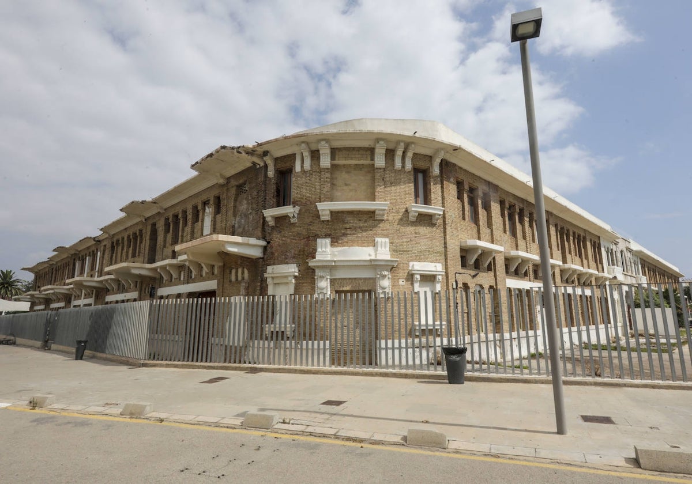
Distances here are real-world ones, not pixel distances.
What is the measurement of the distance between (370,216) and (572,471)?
1060cm

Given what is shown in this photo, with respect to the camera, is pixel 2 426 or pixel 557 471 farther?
pixel 2 426

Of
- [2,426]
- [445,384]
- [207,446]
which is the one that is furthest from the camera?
[445,384]

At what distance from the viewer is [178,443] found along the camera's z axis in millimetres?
5141

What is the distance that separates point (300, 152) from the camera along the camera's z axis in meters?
14.8

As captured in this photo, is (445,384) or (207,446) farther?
(445,384)

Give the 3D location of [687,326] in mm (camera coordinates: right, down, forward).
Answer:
(7054, 1759, 7871)

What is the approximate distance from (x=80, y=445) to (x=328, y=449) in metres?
3.35

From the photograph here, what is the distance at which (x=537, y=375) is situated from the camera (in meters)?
9.32

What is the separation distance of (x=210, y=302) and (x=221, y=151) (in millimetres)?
6465

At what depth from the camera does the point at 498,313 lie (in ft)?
56.4

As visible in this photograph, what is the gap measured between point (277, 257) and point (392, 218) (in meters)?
4.65

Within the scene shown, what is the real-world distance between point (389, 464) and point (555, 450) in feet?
6.85

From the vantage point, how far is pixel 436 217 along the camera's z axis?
579 inches

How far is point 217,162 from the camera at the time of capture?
16969 mm

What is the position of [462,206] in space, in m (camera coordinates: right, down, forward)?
(5.13, -1.57, 16.80)

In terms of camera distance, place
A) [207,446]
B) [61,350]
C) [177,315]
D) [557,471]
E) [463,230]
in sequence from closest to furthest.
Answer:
[557,471] → [207,446] → [177,315] → [463,230] → [61,350]

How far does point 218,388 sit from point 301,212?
7196mm

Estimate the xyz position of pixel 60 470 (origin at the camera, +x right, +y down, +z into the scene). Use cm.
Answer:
(-317, 253, 422)

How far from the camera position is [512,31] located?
229 inches

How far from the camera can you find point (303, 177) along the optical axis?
1478 cm

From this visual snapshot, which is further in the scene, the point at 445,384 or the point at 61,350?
the point at 61,350

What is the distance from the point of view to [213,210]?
1927 cm
